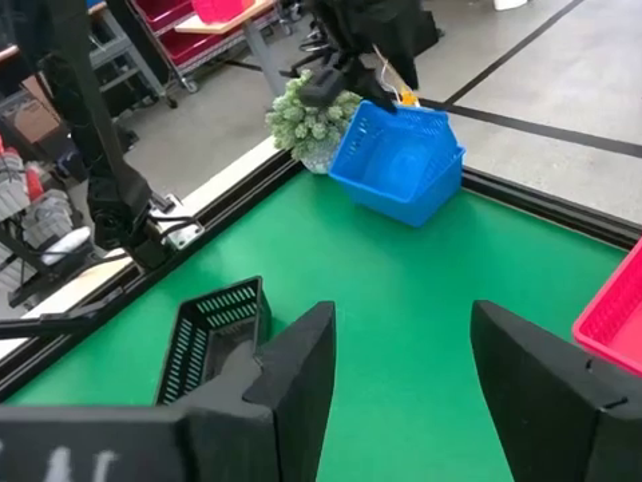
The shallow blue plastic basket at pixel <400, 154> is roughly 16.6 cm across.
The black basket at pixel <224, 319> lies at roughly 53.0 cm from the camera.
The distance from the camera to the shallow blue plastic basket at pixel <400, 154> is 61.9 cm.
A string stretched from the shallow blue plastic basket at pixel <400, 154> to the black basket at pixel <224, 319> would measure 32.5 cm.
